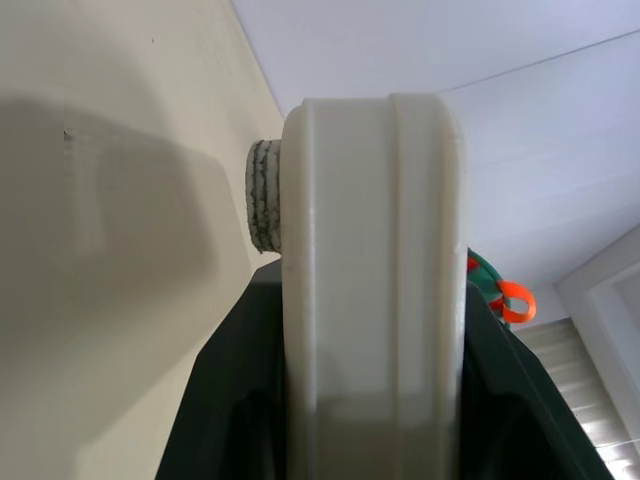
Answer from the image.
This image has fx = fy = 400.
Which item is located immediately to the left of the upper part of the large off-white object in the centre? A grey, layered, rough-edged piece
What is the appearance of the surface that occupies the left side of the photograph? It is a plain, cream-coloured surface with shadows cast across it.
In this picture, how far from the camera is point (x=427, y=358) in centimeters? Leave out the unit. 6.0
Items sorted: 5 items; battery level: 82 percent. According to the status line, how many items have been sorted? The status line states that 5 items have been sorted.
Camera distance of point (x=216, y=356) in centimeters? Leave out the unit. 6.0
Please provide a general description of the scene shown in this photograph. A smooth, off-white object with rounded edges stands close to the camera in the centre of the view, with dark, angled parts visible on either side of it. A pale, shadowed surface fills the left side, while a white panelled surface extends across the upper right. A green and red object with an orange loop is partly visible on the right.
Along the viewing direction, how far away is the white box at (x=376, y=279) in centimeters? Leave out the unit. 6.0
